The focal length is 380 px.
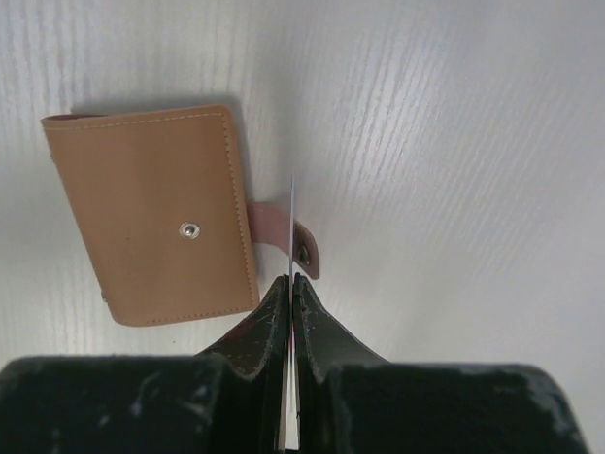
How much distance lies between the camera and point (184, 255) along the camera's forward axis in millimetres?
176

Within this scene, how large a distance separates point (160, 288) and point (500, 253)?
0.570ft

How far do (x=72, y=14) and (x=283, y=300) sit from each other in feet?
0.436

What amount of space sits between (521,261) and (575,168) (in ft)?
0.174

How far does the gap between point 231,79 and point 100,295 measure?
0.452ft

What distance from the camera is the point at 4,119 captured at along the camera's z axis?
0.526 feet

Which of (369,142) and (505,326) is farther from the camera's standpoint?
(505,326)

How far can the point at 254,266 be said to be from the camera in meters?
0.186

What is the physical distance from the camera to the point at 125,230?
6.65 inches

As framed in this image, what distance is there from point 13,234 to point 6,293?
0.135 ft

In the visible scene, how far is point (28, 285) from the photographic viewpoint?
20.3 cm

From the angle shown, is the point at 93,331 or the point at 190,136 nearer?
the point at 190,136

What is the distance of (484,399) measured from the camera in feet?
0.104

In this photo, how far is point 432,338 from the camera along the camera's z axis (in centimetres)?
22.7

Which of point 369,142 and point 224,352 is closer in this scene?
point 224,352

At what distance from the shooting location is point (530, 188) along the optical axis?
179mm

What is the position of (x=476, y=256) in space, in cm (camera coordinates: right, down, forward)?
(9.1, 1.5, 19.8)

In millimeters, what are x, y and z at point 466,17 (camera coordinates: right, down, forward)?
(63, -80, 145)

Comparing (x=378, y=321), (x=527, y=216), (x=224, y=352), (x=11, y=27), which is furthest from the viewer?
(x=378, y=321)

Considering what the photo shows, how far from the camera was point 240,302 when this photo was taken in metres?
0.193

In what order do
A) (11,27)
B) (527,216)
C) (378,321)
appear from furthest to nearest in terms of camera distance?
(378,321) > (527,216) > (11,27)

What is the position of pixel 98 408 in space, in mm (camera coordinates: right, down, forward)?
(-17, 15, 30)

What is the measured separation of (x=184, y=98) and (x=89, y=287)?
0.118 m
